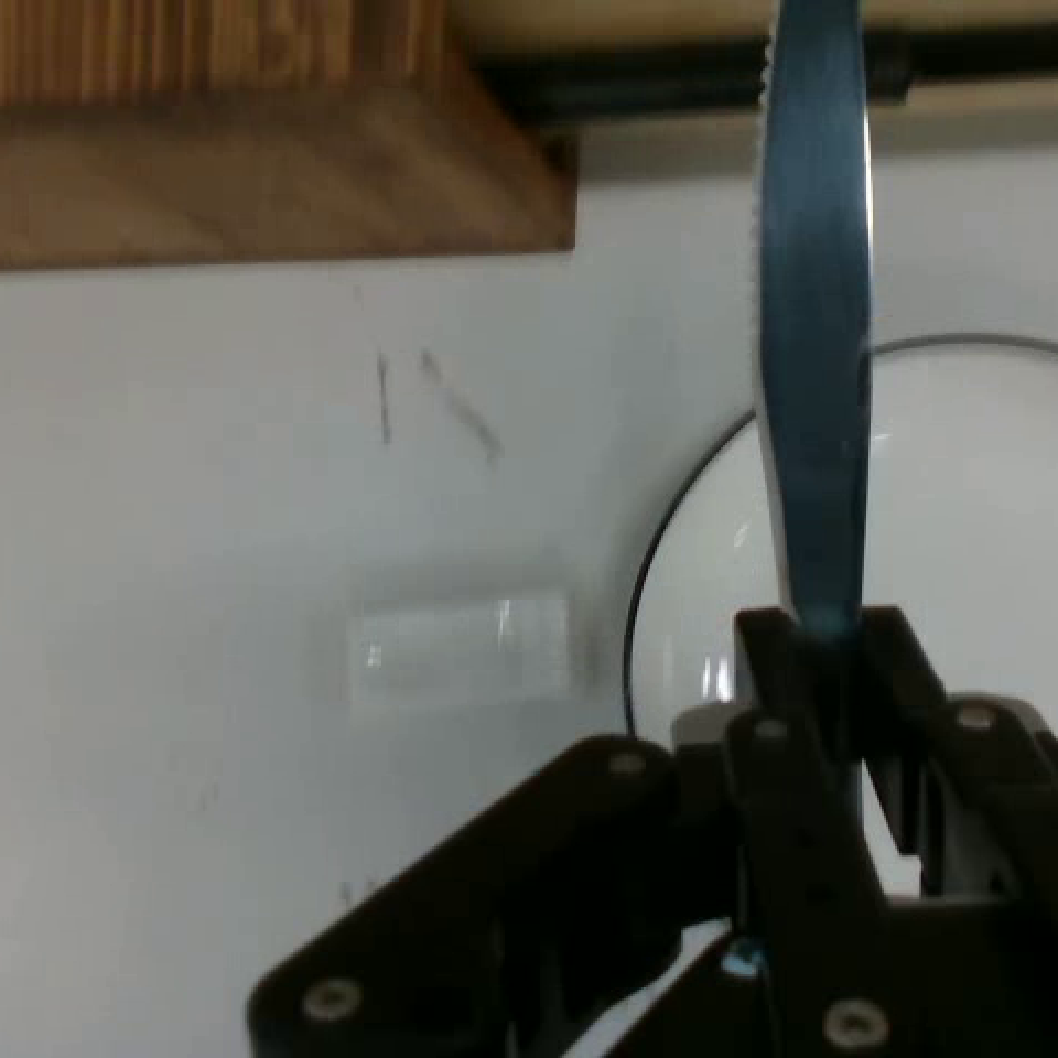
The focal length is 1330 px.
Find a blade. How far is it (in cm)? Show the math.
Location: (814, 181)
Edge pixels: (759, 319), (869, 319)
Apparent span = 869 - 759 = 110 px
Physical span ≈ 1.4 cm
Distance from the camera = focal length × physical span / apparent span = 1330 × 1.4 / 110 = 16.9 cm
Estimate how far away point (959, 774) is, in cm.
13.6
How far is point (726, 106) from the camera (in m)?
0.348
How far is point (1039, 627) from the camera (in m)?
0.386
